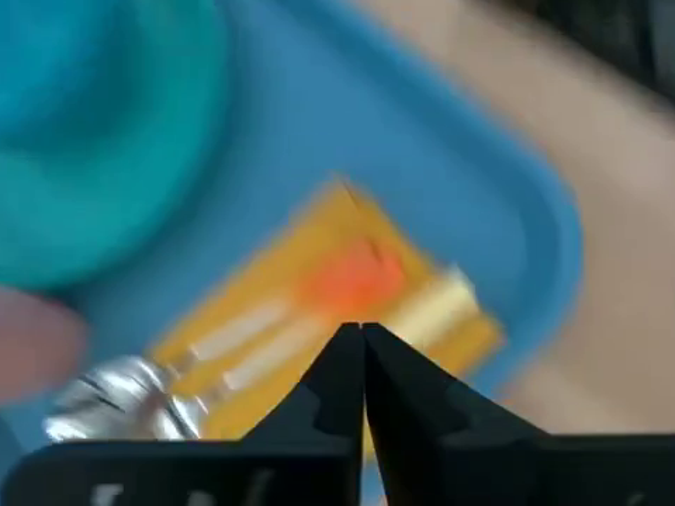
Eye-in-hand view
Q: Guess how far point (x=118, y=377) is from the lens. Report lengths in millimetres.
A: 233 millimetres from the camera.
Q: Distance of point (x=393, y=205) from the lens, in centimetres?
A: The camera is 24.0 centimetres from point (x=393, y=205).
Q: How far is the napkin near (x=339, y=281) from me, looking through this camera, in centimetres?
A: That's 22.7 centimetres.
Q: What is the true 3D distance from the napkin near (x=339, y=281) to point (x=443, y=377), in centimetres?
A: Roughly 15.2 centimetres.
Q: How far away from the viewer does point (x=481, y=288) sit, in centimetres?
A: The camera is 23.0 centimetres from point (x=481, y=288).
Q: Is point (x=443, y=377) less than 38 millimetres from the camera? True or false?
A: False
